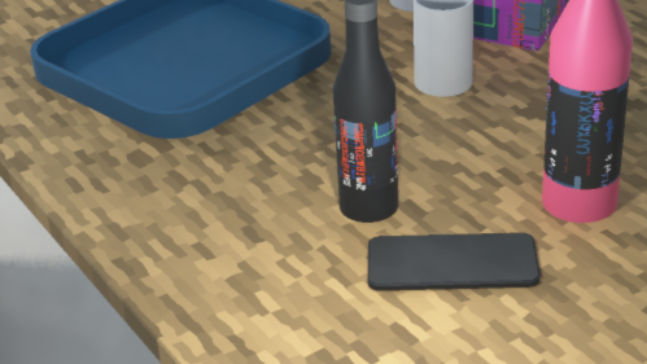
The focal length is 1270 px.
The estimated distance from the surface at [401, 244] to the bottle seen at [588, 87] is 0.23 m.
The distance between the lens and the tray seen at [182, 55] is 1.56 m.
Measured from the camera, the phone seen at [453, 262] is 1.19 m away.
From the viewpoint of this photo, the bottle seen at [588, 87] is 1.16 m away.
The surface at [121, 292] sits 1.19 m from the camera.
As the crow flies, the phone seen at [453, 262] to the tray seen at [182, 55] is 0.53 m.
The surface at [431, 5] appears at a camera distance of 1.46 m.
